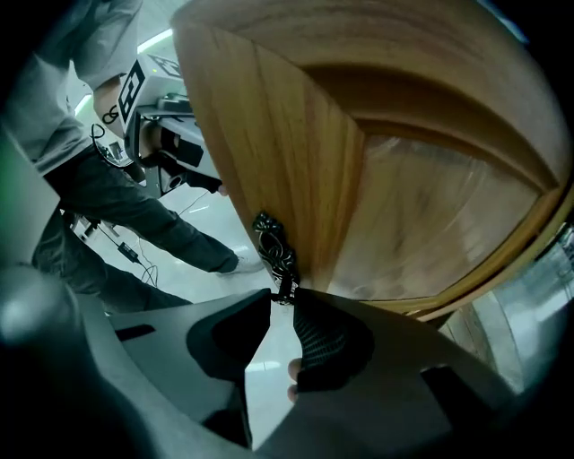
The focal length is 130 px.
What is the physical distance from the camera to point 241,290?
59.6cm

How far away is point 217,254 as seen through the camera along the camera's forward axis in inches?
20.43

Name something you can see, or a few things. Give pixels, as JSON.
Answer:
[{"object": "ornate dark metal handle", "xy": [272, 247]}]
